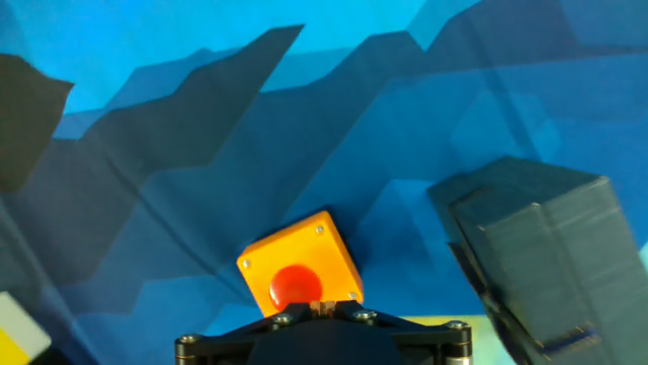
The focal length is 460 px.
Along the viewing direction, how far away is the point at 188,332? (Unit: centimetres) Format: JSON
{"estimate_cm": 45.0}

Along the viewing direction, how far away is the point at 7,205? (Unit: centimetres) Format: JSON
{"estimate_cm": 44.2}

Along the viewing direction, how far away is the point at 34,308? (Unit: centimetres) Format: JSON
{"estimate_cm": 45.9}

